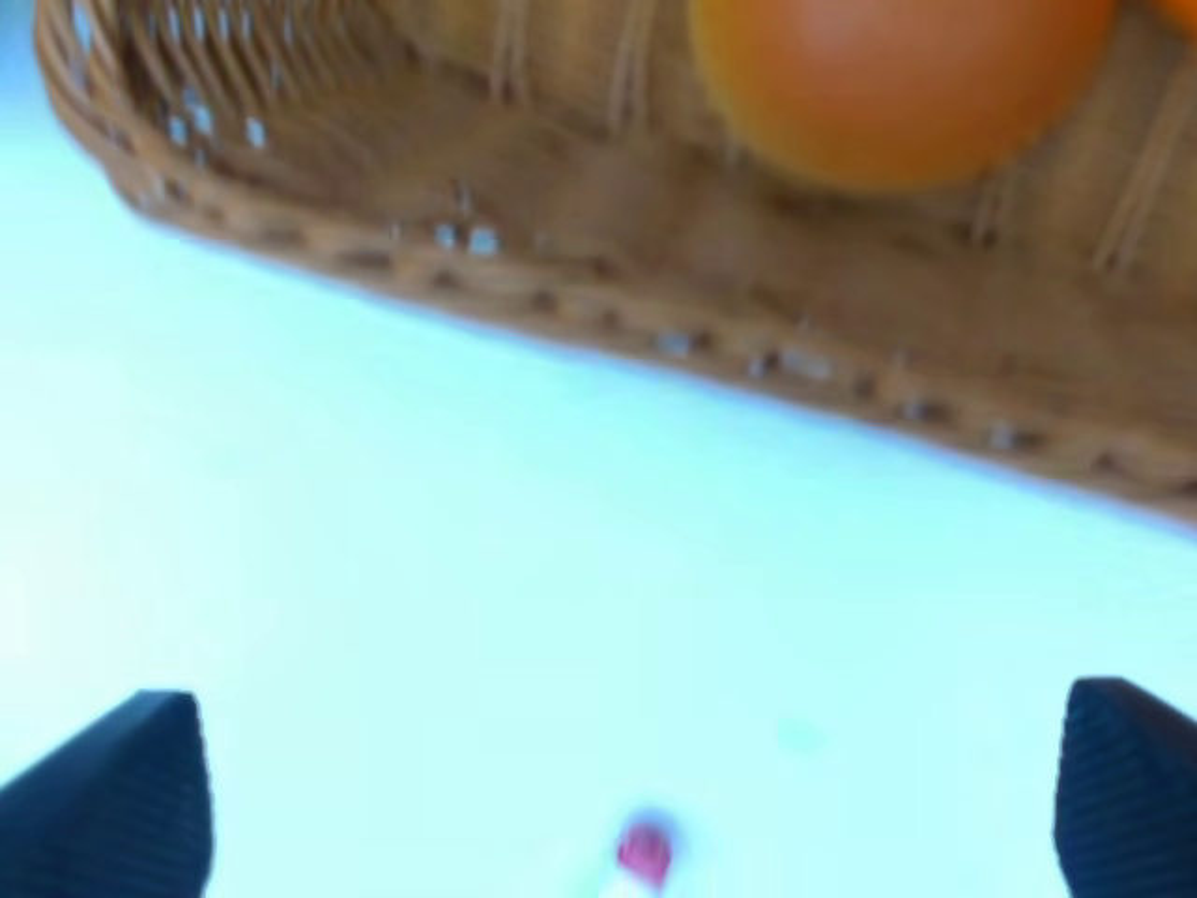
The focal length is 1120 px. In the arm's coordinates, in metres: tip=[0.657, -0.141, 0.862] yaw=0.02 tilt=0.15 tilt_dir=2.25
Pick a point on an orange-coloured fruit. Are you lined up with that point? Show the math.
Orange-coloured fruit: pixel (898, 73)
Spot straight below the gripper: (670, 436)
Error right in the image ~ 0.039 m
Error up in the image ~ 0.072 m
Image right, in the arm's axes = (cos(yaw), sin(yaw)) = (cos(0.02), sin(0.02)) = (1.000, 0.020)
Image up, in the arm's axes = (-sin(yaw), cos(yaw)) = (-0.020, 1.000)
Move = error right * image right + error up * image up = 0.039 * (1.000, 0.020) + 0.072 * (-0.020, 1.000) = (0.038, 0.073) m
Target = tip + move = (0.657, -0.141) + (0.038, 0.073) = (0.695, -0.068) m
Distance to move = sqrt(0.038**2 + 0.073**2) = 0.082 m
Lined up (within 0.02 m)? 0.082 >= 0.02, so no
